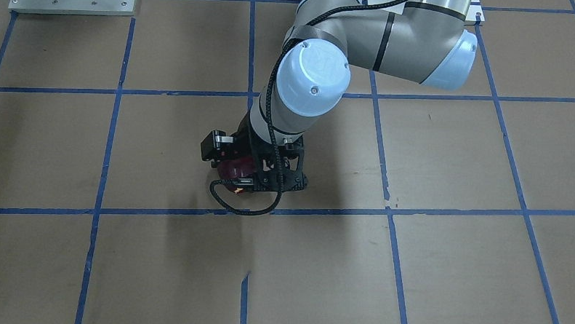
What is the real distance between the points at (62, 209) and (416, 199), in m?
0.598
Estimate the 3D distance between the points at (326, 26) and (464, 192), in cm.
45.6
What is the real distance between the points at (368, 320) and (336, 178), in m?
0.242
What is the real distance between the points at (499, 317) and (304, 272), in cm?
31.0
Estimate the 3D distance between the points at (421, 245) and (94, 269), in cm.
52.6
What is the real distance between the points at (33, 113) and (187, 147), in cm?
29.4
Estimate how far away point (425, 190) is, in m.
0.892
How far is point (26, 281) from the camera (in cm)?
78.0
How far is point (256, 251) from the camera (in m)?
0.820
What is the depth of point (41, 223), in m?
0.827
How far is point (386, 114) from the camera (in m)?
0.961
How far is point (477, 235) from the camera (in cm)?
85.5
